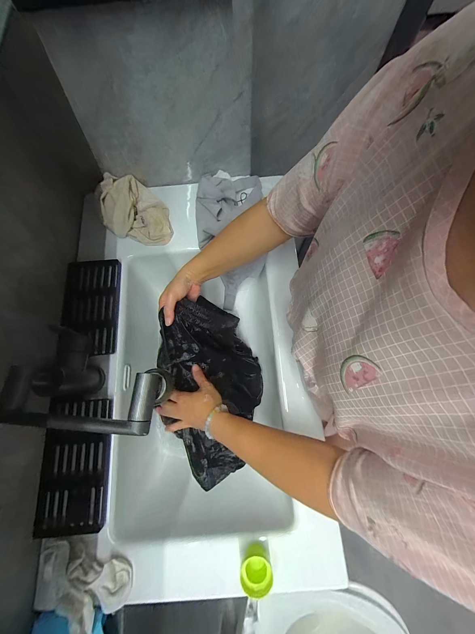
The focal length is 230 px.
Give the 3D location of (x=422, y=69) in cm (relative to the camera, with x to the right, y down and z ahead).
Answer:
(13.4, -18.0, 16.6)

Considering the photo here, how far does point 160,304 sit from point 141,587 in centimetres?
46.5

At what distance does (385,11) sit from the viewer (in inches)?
14.96

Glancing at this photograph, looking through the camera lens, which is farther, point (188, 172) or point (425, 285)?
point (188, 172)

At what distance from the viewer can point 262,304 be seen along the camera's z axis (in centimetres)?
58.4

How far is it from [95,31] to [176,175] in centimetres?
24.9

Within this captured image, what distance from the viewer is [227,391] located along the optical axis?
1.607 feet

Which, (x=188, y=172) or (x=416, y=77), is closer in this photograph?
(x=416, y=77)

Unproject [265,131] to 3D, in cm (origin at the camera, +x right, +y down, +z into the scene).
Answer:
(6.7, -44.1, 54.0)

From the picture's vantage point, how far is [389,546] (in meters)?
0.191

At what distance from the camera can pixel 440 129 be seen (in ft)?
0.509

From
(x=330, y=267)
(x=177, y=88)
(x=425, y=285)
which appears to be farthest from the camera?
(x=177, y=88)

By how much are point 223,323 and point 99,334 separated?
0.254 metres

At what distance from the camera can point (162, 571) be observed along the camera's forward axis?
0.377m

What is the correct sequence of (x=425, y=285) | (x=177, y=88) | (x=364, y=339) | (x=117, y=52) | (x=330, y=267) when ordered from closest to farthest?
(x=425, y=285) < (x=364, y=339) < (x=330, y=267) < (x=117, y=52) < (x=177, y=88)

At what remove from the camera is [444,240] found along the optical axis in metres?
0.152

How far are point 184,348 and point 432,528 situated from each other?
0.388m

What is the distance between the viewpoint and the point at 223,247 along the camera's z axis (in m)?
0.404

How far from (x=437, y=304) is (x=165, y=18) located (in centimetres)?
45.6

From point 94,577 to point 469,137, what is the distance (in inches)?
25.71

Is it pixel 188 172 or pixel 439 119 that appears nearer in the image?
pixel 439 119

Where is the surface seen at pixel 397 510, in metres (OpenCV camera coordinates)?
(0.128, 0.156, 0.183)

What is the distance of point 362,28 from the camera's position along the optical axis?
39.9 centimetres
